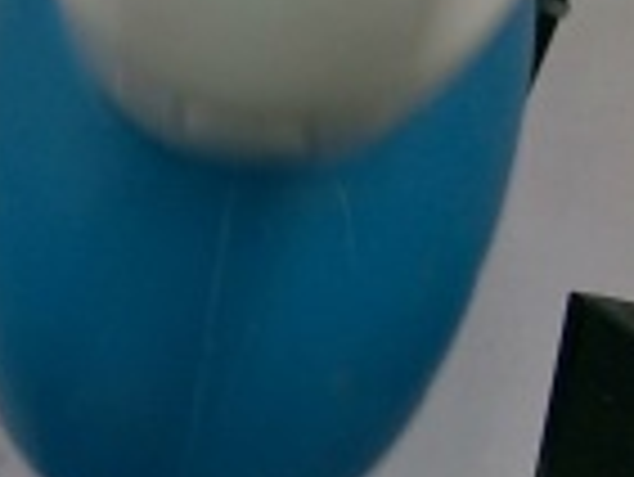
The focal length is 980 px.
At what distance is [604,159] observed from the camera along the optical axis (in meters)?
0.34

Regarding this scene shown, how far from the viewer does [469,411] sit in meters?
0.32

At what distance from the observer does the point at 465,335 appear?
322 millimetres

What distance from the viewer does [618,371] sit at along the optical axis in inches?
4.00

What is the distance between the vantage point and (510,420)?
1.047 ft
